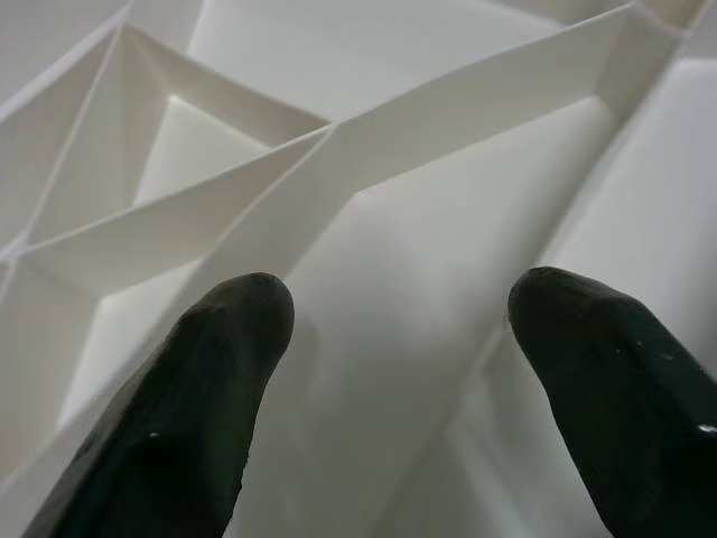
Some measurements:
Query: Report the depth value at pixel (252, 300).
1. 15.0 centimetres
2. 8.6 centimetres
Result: 2
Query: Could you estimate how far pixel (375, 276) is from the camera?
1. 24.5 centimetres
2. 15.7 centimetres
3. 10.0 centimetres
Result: 2
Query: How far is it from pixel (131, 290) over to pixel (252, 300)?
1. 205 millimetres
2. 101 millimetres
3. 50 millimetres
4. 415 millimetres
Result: 2
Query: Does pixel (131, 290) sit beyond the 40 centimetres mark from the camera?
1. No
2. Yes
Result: 1
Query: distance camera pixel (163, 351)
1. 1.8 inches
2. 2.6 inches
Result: 2
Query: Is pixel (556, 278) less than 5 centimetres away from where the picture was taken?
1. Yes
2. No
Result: 2
